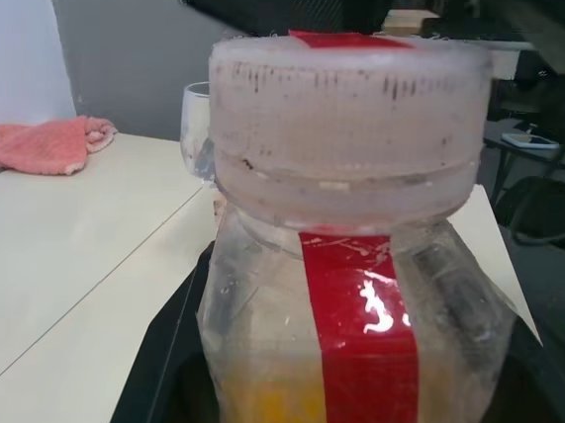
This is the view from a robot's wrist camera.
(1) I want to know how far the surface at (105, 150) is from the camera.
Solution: The camera is 683 mm from the surface at (105, 150).
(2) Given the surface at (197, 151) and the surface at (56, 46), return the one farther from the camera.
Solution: Probably the surface at (56, 46).
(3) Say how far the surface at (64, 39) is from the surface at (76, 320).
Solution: Around 667 mm, point to point.
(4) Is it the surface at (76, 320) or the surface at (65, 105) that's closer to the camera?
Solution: I'd say the surface at (76, 320).
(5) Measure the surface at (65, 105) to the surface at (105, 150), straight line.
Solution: Just about 236 mm.
